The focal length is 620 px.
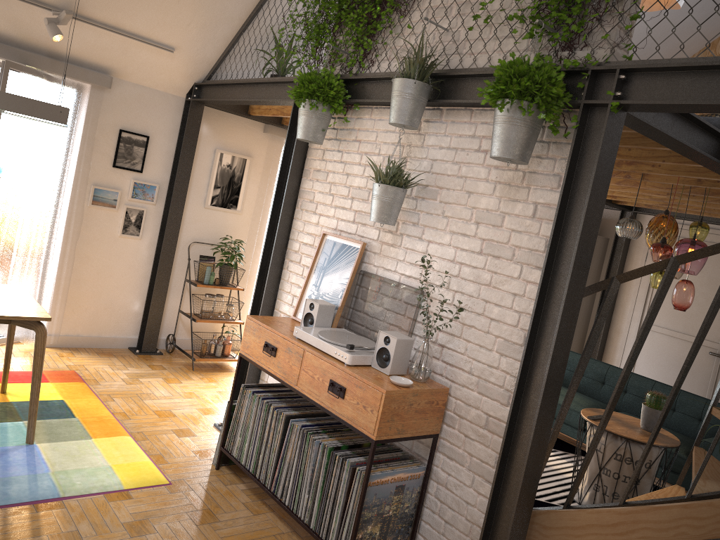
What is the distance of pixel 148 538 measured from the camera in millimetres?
2926

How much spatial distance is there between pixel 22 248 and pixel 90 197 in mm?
674

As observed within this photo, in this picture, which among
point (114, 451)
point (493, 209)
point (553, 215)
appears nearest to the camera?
point (553, 215)

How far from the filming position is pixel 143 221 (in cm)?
565

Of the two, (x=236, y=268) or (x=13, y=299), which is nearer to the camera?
(x=13, y=299)

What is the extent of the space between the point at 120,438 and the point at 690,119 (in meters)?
3.69

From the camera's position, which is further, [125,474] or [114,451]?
[114,451]

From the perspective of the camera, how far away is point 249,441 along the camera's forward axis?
3.54 m

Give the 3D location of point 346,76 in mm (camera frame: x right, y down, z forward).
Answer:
(-85, -1035, 3871)

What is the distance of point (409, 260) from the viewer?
3.39 metres

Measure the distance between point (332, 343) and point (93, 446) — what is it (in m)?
1.65

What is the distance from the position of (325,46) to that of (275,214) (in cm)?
119

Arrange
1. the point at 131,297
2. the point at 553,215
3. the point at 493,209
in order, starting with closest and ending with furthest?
the point at 553,215
the point at 493,209
the point at 131,297

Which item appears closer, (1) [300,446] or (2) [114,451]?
(1) [300,446]

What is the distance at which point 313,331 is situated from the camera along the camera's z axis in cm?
338

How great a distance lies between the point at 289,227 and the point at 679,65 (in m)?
2.65

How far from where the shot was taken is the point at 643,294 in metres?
7.12

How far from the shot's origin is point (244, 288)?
6041 mm

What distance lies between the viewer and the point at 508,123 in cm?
267

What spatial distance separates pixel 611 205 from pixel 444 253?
179 inches

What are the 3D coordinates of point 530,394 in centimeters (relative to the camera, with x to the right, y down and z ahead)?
(73, 65, 268)

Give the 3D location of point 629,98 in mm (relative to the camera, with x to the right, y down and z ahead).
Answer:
(1086, -586, 2508)

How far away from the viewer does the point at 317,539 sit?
2977 millimetres
